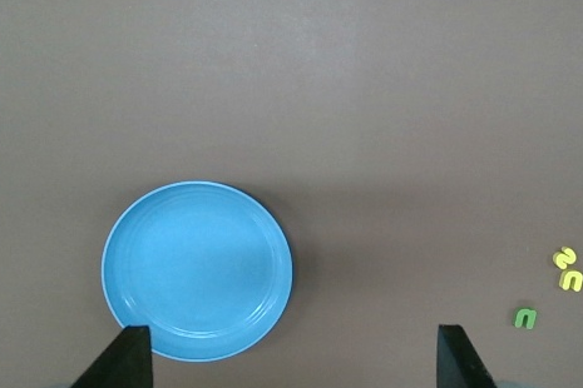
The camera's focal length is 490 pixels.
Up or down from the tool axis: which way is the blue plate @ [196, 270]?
down

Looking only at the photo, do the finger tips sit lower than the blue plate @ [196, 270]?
yes

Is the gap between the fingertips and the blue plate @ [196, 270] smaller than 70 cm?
yes

